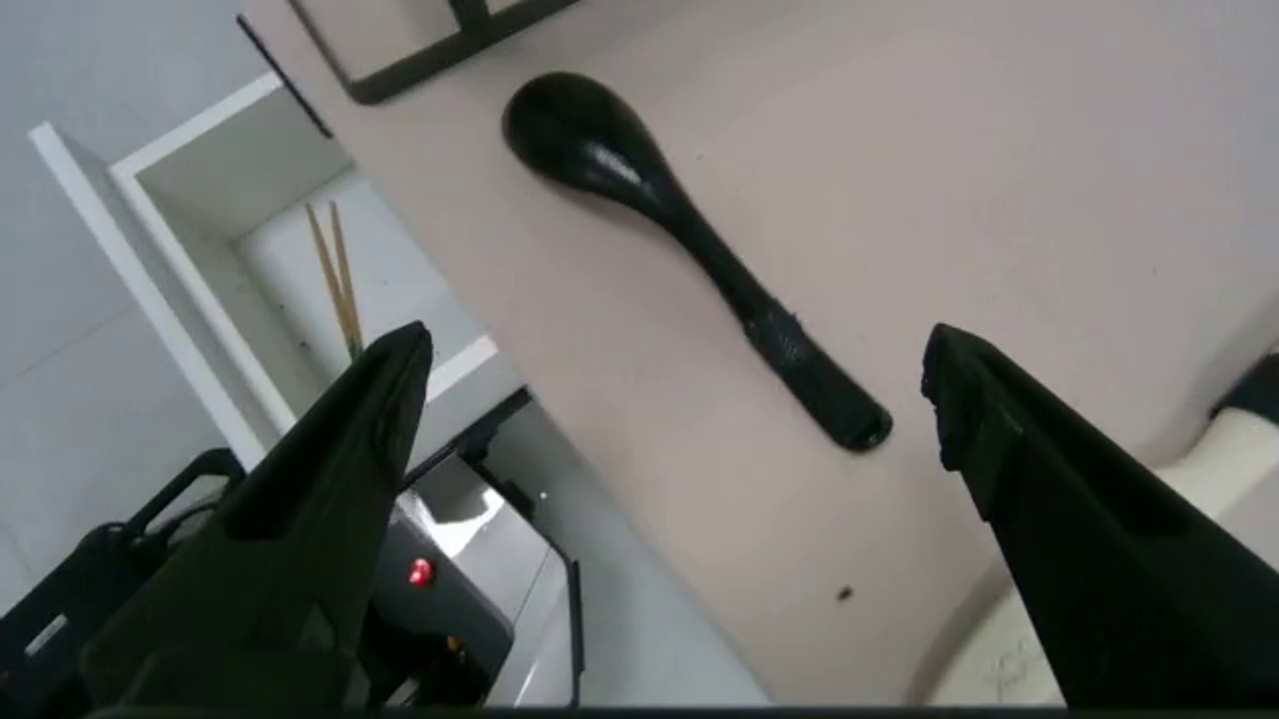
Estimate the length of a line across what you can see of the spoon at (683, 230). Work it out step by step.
Real span ≈ 15.0 cm
Edges: (522, 86), (891, 417)
Span in the image = √((891 - 522)² + (417 - 86)²) = 496 px
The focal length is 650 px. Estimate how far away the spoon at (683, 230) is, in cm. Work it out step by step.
Distance from the camera = focal length × real span / span in the image = 650 × 15.0 / 496 = 19.7 cm
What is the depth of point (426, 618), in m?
0.72
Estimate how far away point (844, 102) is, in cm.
21.0
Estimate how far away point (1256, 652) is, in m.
0.06
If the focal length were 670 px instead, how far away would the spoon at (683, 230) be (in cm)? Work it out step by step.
Distance from the camera = focal length × real span / span in the image = 670 × 15.0 / 496 = 20.3 cm
